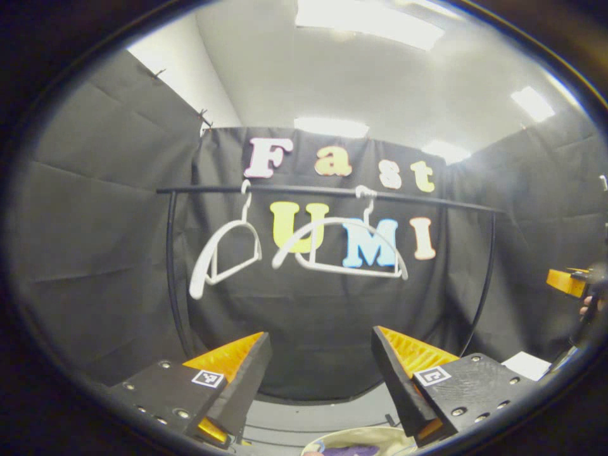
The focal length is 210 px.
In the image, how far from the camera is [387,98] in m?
2.106

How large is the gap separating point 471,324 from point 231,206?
62.72 inches

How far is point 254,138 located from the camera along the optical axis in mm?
1160

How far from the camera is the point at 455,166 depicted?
1190mm

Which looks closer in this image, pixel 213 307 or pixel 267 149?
pixel 213 307

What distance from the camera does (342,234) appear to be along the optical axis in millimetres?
1116

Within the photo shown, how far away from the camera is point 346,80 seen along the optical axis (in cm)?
189.1

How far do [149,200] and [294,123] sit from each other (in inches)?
124.15

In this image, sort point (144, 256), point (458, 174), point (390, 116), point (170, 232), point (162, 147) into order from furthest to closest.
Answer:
1. point (390, 116)
2. point (458, 174)
3. point (162, 147)
4. point (144, 256)
5. point (170, 232)

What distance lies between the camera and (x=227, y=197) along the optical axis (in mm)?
1066

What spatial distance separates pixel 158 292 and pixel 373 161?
1519 mm

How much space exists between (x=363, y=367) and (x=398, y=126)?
3712 mm

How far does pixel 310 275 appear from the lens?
102.8cm

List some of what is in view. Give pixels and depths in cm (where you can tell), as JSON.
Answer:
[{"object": "metal rail", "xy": [320, 191], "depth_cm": 45.0}, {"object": "laundry hamper", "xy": [352, 437]}]

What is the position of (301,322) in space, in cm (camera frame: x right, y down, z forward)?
(-2.1, 55.8, 95.3)

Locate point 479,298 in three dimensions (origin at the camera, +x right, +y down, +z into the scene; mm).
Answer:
(978, 449, 741)

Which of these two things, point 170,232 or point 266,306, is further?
point 266,306

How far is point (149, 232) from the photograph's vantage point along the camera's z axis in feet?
2.397
